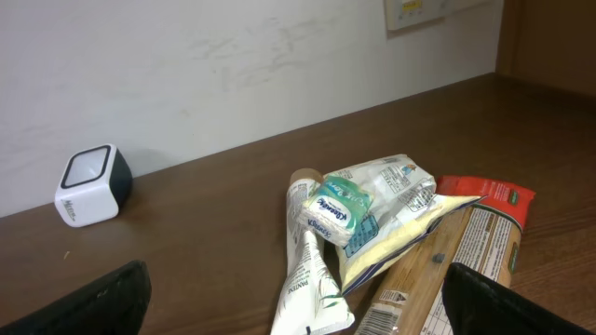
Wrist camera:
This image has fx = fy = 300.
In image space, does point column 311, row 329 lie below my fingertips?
Yes.
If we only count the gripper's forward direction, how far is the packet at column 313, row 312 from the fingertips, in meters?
0.089 meters.
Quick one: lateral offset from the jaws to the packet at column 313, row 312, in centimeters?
Right 1.3 centimeters.
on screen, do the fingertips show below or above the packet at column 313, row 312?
Above.
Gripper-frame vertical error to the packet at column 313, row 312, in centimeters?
Down 12.2 centimeters.
